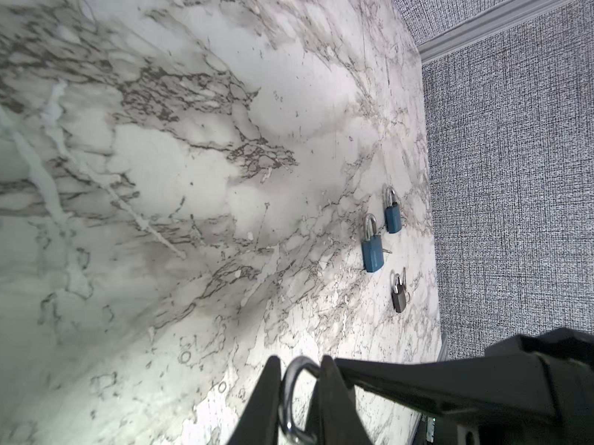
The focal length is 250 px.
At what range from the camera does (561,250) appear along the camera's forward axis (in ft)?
1.796

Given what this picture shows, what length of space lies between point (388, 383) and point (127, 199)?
13.4 cm

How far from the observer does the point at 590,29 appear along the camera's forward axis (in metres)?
0.509

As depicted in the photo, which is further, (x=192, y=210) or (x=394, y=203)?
(x=394, y=203)

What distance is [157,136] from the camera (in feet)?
0.396

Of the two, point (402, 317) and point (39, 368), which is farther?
point (402, 317)

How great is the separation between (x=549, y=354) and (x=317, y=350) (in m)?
0.148

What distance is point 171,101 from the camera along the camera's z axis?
0.127 m

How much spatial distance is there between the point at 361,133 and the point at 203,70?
8.56 inches

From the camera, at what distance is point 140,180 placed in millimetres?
113

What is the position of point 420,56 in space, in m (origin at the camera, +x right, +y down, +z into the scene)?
(0.307, -0.385, 0.625)

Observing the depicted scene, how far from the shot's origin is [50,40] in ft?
0.308

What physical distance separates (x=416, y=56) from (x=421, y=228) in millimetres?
376

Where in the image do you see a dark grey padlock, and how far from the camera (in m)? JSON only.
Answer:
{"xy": [398, 298], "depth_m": 0.355}

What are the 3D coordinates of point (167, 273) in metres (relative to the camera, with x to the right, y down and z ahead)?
(-0.062, 0.023, 0.120)

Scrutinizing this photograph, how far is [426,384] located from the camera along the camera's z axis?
97 millimetres

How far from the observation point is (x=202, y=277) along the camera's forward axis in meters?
0.133

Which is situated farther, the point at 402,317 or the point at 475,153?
the point at 475,153
